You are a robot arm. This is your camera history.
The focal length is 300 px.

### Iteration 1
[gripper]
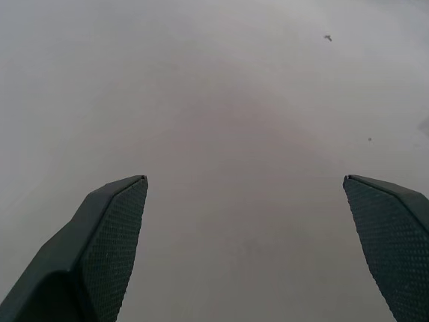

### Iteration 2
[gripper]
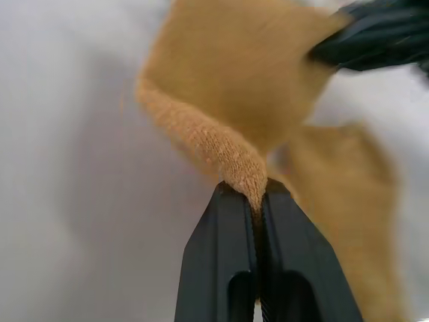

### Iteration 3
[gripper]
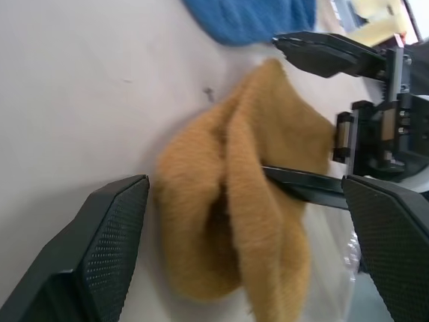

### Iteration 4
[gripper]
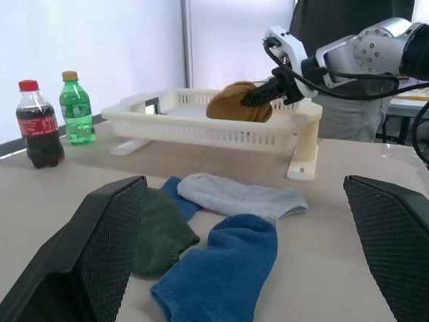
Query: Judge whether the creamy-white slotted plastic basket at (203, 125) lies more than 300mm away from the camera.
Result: Yes
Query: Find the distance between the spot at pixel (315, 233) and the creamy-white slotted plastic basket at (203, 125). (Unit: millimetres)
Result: 220mm
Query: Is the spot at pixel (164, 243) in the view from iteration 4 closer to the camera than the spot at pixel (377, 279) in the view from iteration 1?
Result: No
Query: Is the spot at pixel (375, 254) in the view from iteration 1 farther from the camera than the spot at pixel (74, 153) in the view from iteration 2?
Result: No
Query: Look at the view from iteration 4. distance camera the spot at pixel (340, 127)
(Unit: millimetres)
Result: 891mm
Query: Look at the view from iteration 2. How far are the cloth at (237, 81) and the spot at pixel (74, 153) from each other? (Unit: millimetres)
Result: 80mm
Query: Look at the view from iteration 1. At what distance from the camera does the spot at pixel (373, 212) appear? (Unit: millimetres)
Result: 84mm
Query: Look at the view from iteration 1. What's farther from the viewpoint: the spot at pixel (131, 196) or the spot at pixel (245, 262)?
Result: The spot at pixel (245, 262)
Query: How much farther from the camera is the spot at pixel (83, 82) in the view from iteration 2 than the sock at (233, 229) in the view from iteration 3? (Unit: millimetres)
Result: 54mm
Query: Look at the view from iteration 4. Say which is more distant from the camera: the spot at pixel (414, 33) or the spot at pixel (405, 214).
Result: The spot at pixel (414, 33)
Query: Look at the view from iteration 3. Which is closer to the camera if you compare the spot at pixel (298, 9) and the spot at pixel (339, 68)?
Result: The spot at pixel (339, 68)
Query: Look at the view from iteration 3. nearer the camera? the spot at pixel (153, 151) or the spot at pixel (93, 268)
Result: The spot at pixel (93, 268)
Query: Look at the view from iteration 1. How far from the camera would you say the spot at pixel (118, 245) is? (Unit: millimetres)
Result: 74mm
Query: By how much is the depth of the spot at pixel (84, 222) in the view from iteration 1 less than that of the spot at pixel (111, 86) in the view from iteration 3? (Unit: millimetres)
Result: 41mm
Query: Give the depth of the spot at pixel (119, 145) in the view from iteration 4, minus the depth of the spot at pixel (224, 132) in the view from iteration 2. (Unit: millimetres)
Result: 567mm
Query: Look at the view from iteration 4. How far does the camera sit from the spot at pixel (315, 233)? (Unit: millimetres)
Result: 338mm
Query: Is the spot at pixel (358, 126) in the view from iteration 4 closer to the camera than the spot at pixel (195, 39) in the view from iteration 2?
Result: No
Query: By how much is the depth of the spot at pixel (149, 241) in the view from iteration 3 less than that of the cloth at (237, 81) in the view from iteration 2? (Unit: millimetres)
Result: 43mm
